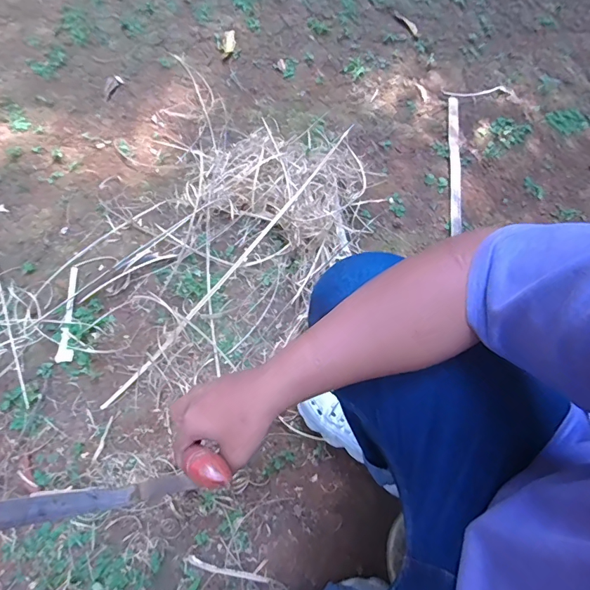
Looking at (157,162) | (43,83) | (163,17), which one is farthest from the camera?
(163,17)

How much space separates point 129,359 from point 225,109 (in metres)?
0.69

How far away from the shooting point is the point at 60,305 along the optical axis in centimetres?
85.2

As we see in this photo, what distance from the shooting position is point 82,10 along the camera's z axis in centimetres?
125.9

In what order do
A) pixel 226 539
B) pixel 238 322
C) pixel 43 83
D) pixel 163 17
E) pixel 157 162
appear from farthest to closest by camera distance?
pixel 163 17, pixel 43 83, pixel 157 162, pixel 238 322, pixel 226 539

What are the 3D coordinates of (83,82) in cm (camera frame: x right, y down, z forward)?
(-57.1, -57.4, 113.8)

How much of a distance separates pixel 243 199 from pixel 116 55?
0.66 meters

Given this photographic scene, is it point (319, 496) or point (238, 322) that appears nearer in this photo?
point (319, 496)

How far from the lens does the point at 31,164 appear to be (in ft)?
3.34

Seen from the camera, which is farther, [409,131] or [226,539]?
[409,131]

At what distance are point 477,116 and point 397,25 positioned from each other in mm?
427

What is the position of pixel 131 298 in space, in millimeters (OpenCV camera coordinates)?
(-335, 8, 863)

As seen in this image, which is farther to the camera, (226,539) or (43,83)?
(43,83)

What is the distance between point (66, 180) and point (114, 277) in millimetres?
325

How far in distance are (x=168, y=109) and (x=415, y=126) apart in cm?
64.5

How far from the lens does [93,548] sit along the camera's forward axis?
693mm

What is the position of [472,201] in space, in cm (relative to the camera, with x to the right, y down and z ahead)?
(42.4, -22.2, 100.6)

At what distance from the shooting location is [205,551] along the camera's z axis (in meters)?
0.70

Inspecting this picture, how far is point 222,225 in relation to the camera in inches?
36.84

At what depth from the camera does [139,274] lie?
88.7cm

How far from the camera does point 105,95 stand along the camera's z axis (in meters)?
1.12

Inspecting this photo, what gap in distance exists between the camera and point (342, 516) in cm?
73.3

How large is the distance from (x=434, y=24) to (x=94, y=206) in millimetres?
1123
